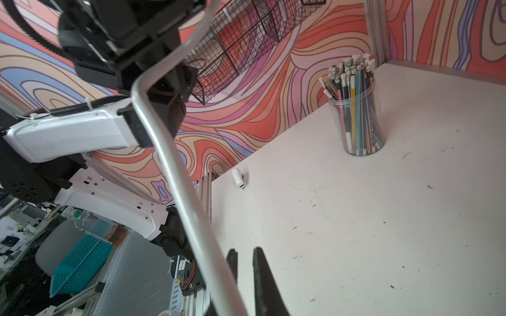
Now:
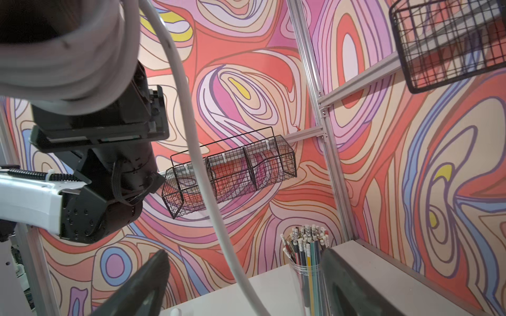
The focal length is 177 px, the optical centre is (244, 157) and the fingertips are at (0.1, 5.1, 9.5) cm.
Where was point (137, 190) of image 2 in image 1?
[176, 89]
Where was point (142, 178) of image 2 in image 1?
[178, 76]
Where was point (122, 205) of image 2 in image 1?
[176, 105]
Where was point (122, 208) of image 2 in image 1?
[177, 108]
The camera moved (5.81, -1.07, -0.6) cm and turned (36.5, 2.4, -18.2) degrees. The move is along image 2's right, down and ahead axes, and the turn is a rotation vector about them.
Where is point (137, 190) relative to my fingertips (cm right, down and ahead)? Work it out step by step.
Same point in image 1: (176, 89)
Lens distortion: small
Corrected for the turn = (176, 89) rotated by (-36.5, -2.4, 18.2) degrees = (178, 186)
Disparity in x = 178 - 137 = 41 px
Pixels from centre = 178 - 244 = -66 px
Depth = (focal length * move right - pixels from centre * move ahead) / disparity = (177 * 5.81 - (-66) * (-0.6)) / 41 = (1028.37 - 39.6) / 41 = 988.77 / 41 = 24.1 cm
Right of the camera ~ -14.6 cm
Down from the camera ~ 4.1 cm
From the fingertips = (right, down, depth) - fingertips = (-14.6, 4.1, 24.1) - (0.1, 5.1, 9.5) = (-14.7, -1.0, 14.6) cm
If I closed now, would that point be between the fingertips? no
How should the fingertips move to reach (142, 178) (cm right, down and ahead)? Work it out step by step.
Same point in image 1: (178, 76)
Lens distortion: small
Corrected for the turn = (178, 76) rotated by (-36.5, -2.4, 18.2) degrees = (186, 176)
Disparity in x = 186 - 142 = 44 px
Pixels from centre = 186 - 244 = -58 px
Depth = (focal length * move right - pixels from centre * move ahead) / disparity = (177 * 5.81 - (-58) * (-0.6)) / 44 = (1028.37 - 34.8) / 44 = 993.57 / 44 = 22.6 cm
Right of the camera ~ -13.0 cm
Down from the camera ~ 2.5 cm
From the fingertips = (right, down, depth) - fingertips = (-13.0, 2.5, 22.6) - (0.1, 5.1, 9.5) = (-13.1, -2.6, 13.1) cm
If I closed now, would that point be between the fingertips? no
